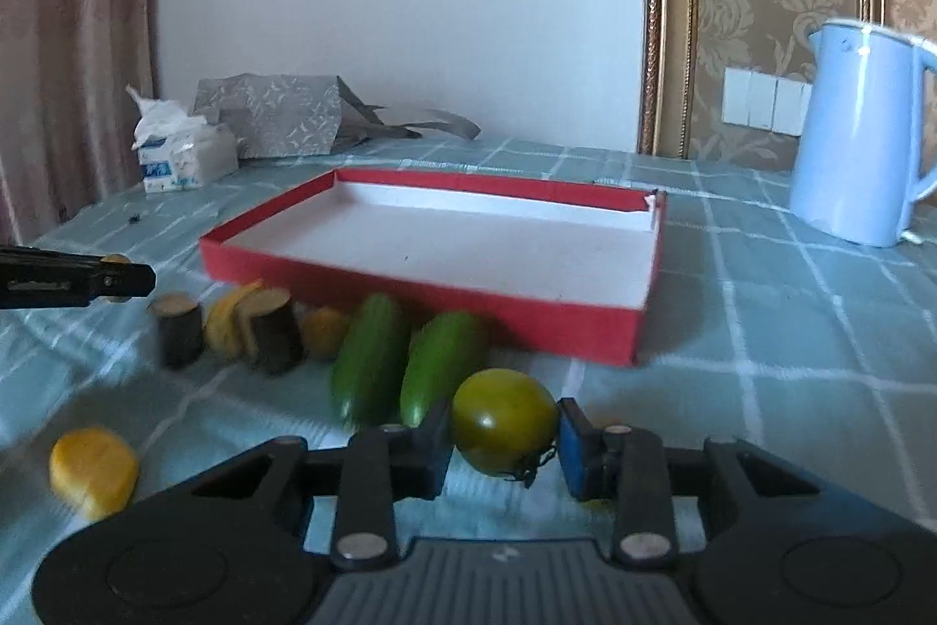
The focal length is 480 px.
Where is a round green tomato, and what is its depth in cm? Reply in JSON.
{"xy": [503, 420], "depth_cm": 12.4}
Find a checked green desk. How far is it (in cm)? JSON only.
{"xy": [811, 332], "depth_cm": 26.5}
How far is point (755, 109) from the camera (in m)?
0.649
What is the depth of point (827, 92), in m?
0.396
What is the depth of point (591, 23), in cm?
73.7
